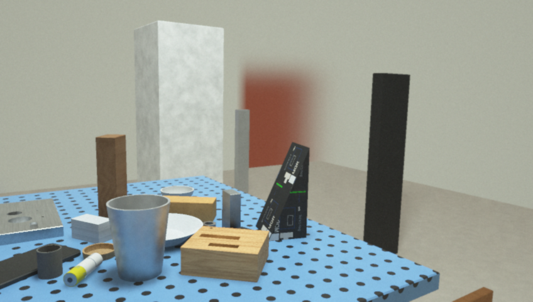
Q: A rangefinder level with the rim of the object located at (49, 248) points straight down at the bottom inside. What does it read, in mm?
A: approx. 31 millimeters
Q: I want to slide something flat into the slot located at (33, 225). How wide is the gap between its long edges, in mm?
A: approx. 13 millimeters
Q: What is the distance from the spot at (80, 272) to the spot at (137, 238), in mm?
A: approx. 95 millimeters
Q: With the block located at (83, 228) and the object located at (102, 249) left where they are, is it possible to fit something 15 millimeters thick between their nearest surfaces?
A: yep
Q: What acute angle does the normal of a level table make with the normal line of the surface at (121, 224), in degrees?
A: approx. 83°
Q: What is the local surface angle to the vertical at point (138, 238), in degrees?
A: approx. 7°
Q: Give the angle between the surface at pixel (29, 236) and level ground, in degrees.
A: approx. 90°
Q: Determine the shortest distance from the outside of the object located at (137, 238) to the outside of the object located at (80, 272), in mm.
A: approx. 32 millimeters
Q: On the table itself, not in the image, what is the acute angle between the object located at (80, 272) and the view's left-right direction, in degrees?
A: approx. 84°
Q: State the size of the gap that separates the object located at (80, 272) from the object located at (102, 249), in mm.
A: approx. 12 millimeters
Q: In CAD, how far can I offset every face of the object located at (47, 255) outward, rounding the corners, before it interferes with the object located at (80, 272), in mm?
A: approx. 23 millimeters
